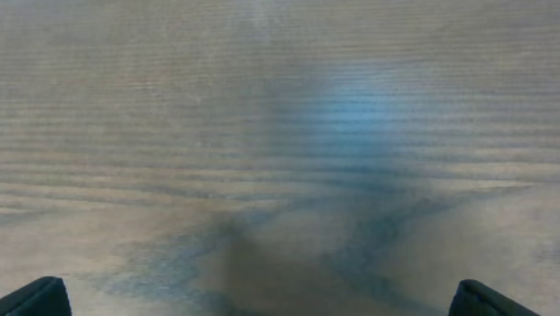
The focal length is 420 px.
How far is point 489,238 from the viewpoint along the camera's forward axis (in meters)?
0.208

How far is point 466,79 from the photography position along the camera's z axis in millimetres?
248

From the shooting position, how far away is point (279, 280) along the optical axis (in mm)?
201

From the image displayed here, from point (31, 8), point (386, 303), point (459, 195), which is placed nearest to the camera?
point (386, 303)

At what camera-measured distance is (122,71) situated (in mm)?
259

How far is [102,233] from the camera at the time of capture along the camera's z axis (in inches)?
8.36

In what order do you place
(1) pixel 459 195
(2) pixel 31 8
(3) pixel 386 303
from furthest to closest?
1. (2) pixel 31 8
2. (1) pixel 459 195
3. (3) pixel 386 303

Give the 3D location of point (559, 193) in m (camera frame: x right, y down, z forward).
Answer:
(0.140, 0.018, 0.217)

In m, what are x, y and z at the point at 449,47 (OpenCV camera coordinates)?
(0.103, -0.067, 0.259)

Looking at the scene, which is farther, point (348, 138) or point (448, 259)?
point (348, 138)

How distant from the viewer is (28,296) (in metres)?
0.079

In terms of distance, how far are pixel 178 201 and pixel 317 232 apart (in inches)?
2.95

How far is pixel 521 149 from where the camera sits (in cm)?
22.8

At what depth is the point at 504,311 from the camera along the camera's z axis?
0.259 ft

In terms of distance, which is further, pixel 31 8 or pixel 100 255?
pixel 31 8

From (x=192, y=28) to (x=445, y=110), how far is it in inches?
6.54

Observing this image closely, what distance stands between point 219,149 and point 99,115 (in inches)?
3.10

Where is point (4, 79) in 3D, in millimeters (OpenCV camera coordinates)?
(-180, -51, 258)

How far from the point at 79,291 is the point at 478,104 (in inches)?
9.29

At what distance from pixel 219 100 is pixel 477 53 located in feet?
0.521

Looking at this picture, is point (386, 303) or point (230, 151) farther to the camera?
point (230, 151)

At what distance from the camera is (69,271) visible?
20.4 cm
